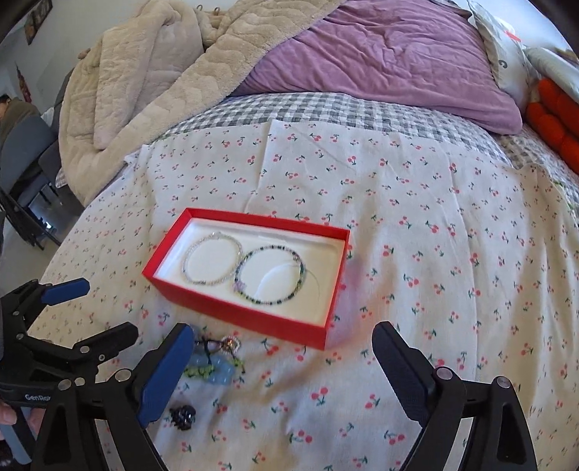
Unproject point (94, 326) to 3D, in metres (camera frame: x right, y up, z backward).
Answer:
(-0.259, -0.112, -0.219)

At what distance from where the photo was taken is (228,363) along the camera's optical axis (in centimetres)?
18.6

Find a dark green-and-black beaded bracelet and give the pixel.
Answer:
(271, 276)

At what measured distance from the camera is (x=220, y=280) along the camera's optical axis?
203 mm

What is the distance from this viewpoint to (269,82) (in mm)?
513

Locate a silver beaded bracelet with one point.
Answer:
(213, 262)

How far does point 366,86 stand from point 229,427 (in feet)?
2.133

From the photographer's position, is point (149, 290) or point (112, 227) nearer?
point (149, 290)

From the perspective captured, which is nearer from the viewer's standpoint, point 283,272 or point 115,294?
point 283,272

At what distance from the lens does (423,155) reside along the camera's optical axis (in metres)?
0.304

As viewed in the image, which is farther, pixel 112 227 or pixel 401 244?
pixel 112 227

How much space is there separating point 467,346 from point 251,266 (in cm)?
22.5

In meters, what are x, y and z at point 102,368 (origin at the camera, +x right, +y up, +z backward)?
(-0.222, -0.150, -0.182)

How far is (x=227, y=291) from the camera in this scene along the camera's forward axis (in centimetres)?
19.7

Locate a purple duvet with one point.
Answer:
[379,53]

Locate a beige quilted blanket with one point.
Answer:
(136, 76)

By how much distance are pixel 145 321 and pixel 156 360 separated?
0.188 metres

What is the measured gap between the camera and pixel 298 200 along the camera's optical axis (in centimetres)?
29.9

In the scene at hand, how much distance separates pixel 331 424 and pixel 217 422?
0.098 meters

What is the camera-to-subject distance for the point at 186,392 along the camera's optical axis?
0.565 feet

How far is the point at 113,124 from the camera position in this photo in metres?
0.512
